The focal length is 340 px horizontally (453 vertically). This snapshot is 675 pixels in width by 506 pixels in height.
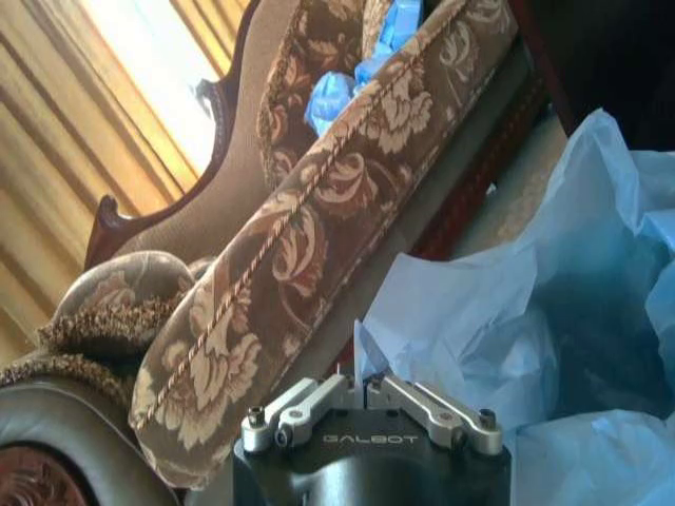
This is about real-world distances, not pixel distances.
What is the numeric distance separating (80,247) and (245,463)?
2.15 meters

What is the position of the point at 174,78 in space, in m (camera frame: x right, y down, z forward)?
(-1.002, -0.797, 2.041)

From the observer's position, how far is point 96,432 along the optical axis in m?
0.62

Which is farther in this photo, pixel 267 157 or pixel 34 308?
pixel 34 308

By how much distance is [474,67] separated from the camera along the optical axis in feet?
3.02

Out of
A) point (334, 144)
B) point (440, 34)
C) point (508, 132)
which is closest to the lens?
point (334, 144)

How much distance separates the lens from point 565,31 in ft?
1.86

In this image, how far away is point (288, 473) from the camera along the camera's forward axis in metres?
0.11

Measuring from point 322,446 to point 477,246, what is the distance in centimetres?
98.4

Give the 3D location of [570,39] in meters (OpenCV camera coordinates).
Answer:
(0.379, -0.271, 0.569)

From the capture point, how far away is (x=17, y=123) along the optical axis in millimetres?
1767

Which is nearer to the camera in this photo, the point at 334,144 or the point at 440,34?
the point at 334,144

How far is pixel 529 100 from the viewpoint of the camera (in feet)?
3.65

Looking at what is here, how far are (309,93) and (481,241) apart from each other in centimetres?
84.0

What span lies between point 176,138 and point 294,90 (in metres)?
0.95

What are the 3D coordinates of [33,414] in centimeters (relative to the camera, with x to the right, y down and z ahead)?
(-53.5, 20.6, 59.1)

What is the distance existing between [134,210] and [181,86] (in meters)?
0.62

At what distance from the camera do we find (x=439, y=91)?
87.2 cm

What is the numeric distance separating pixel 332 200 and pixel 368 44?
0.83m

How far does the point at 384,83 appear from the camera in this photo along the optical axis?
85.8cm

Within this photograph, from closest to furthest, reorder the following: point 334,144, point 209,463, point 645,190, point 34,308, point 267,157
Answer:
point 645,190
point 209,463
point 334,144
point 267,157
point 34,308

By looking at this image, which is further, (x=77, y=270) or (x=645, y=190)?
(x=77, y=270)

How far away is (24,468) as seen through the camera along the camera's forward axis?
57.7 centimetres
